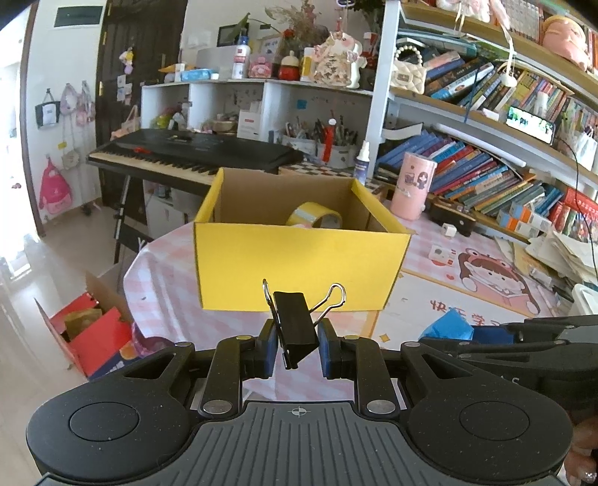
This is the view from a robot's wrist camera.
### How far from the camera would you say the keyboard near (194, 150) is? In mm, please.
863mm

### Can you tell me which is farther away, the red carton near (93, 333) or the yellow cardboard box near (299, 265)?
the red carton

### Say the depth of the black binder clip near (295, 325). In mm, please.
136mm

### Assess if the point at (203, 86) is at a larger distance from the camera than the point at (218, 340). Yes or no?
yes

### What's nearer the camera in this picture, the point at (153, 226) or the point at (347, 159)?
the point at (347, 159)

### Tell me the distance from the viewpoint to the point at (164, 180). In mm, please.
742mm

